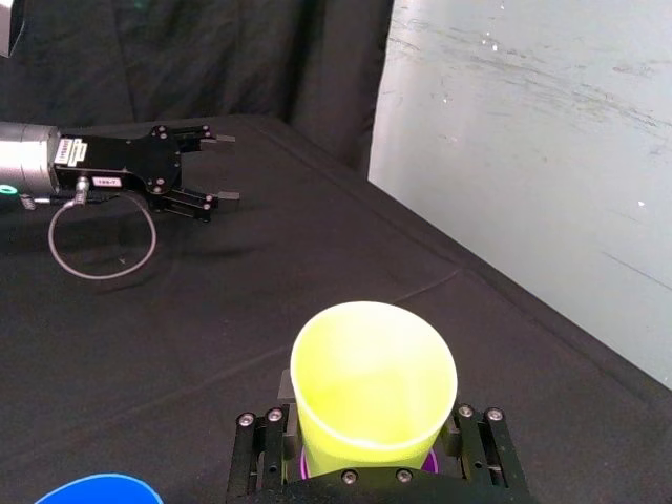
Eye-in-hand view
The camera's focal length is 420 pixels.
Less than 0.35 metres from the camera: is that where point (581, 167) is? no
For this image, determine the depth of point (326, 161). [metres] Its depth is about 0.676 metres.
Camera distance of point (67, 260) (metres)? Depth: 0.410 metres.
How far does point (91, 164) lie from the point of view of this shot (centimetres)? Its depth is about 34.0 centimetres.
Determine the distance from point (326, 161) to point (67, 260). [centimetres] Roughly 39.9 centimetres.
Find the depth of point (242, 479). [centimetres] 13.6 centimetres.
